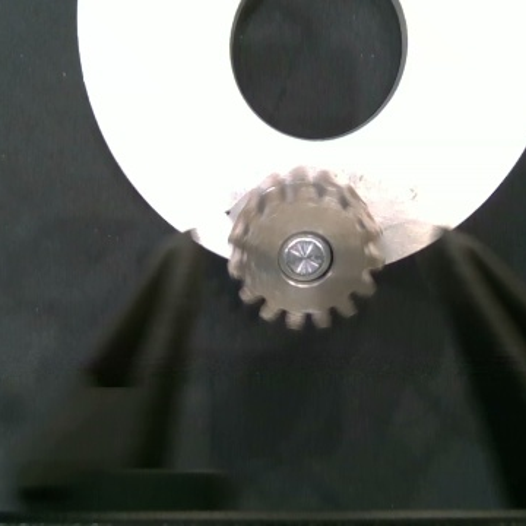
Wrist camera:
1. How much jaw opening does the gear require? Use cm. No need to be exact.
4 centimeters
2. Work out how far the white disc is from the camera's viewpoint.
Options: 14 centimeters | 7 centimeters | 3 centimeters
14 centimeters
3. The gear is how far from the camera?
Options: 12 centimeters | 34 centimeters | 7 centimeters | 20 centimeters
12 centimeters
4. Straight-line distance, the white disc at pixel (427, 161) to the gear at pixel (306, 256)?
Options: 10 centimeters | 18 centimeters | 6 centimeters
6 centimeters
